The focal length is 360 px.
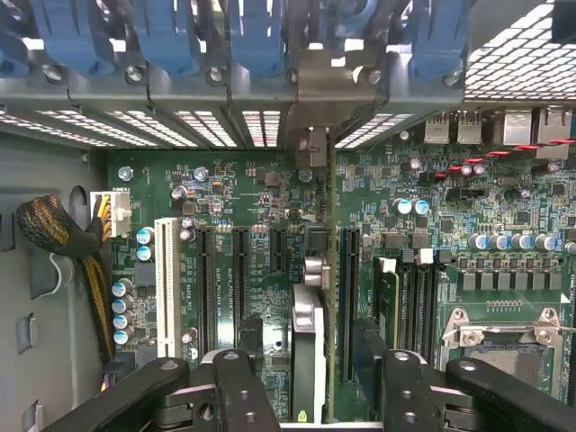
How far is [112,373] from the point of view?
0.18 meters

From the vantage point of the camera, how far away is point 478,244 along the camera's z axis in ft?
0.66

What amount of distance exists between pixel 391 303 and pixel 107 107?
0.15m

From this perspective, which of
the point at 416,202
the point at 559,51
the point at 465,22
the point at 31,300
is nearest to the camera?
the point at 465,22

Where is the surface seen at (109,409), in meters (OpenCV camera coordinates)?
(-0.039, 0.042, 0.077)

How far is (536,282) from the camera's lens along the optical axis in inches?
8.02

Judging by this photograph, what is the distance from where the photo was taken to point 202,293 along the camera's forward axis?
0.20 m

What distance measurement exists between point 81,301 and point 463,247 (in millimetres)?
214

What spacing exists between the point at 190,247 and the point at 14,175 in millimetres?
88

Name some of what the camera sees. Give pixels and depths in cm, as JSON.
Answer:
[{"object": "green board", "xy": [504, 216], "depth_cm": 20.7}, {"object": "gpu", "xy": [317, 297], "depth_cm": 14.4}]

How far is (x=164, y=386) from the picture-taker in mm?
88

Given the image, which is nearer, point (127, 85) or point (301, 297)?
point (127, 85)

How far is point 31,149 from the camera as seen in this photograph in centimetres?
14.5

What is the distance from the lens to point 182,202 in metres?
0.20

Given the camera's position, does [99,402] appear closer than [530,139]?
Yes

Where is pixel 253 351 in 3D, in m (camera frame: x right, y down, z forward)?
(-0.011, 0.042, 0.113)

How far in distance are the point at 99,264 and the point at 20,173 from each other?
2.42 inches

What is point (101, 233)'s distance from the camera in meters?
0.16
